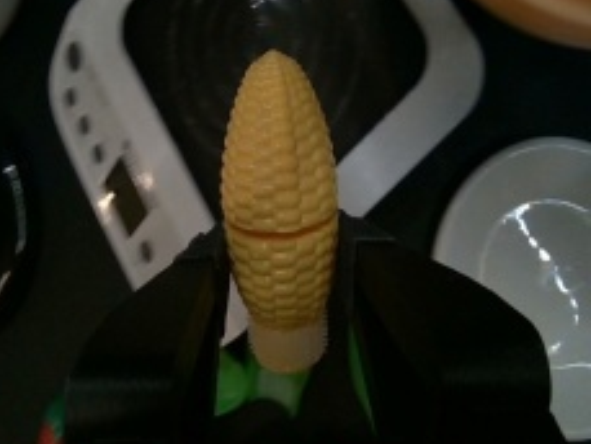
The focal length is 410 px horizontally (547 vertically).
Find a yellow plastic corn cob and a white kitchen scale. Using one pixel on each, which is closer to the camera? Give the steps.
Yellow plastic corn cob: pixel (274, 189), depth ~ 11.5 cm
White kitchen scale: pixel (367, 24), depth ~ 21.8 cm
Depths: 11.5 < 21.8
Closer to the camera: yellow plastic corn cob
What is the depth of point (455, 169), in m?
0.206
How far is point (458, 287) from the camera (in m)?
0.089
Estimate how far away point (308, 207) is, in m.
0.117
